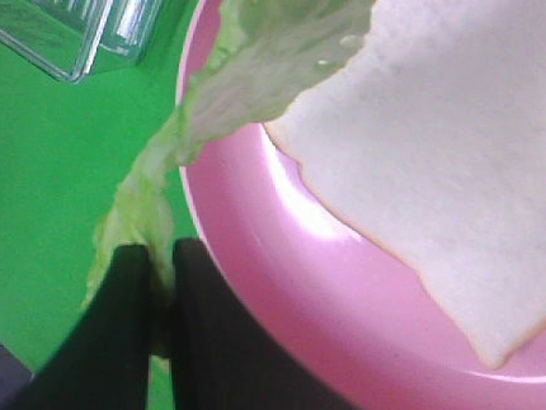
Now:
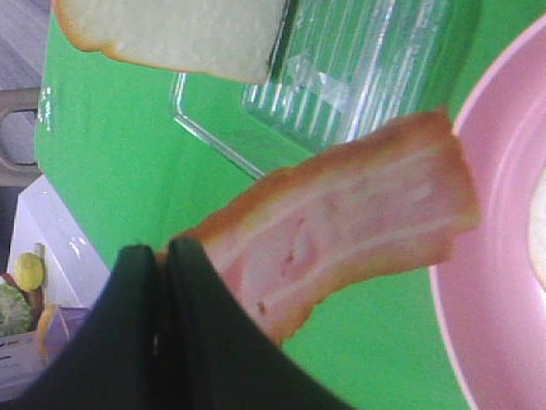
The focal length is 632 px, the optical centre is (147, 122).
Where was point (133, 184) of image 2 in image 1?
out of view
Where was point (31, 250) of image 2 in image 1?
out of view
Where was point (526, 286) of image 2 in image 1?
[260, 137]
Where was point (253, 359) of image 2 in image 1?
on the gripper
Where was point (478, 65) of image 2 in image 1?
out of view
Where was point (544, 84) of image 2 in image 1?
out of view
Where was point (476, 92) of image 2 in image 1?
out of view
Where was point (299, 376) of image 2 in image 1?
on the gripper
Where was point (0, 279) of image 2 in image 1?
out of view
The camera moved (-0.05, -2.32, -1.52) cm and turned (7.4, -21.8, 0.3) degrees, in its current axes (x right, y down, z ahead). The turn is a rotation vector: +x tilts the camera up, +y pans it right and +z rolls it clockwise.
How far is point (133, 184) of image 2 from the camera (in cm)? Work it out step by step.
In image 1: out of view, so can't triangulate
Estimated depth ≈ 52.4 cm
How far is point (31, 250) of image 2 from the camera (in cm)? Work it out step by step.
In image 1: out of view, so can't triangulate
Estimated depth ≈ 135.0 cm
